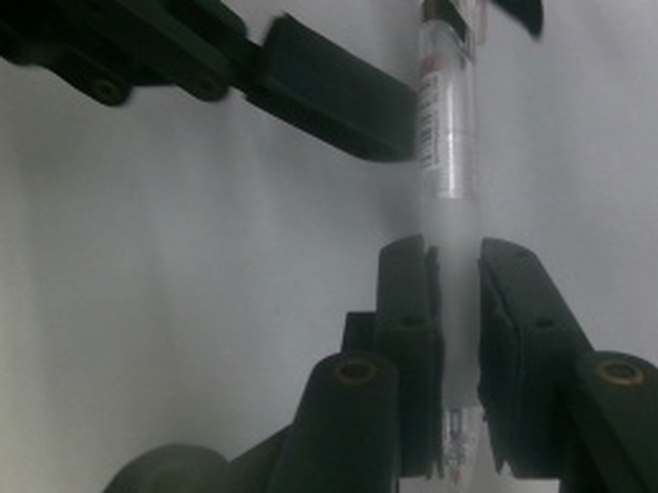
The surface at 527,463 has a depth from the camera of 7.1 centimetres.
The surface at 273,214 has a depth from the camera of 17.3 centimetres.
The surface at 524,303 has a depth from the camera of 7.6 centimetres.
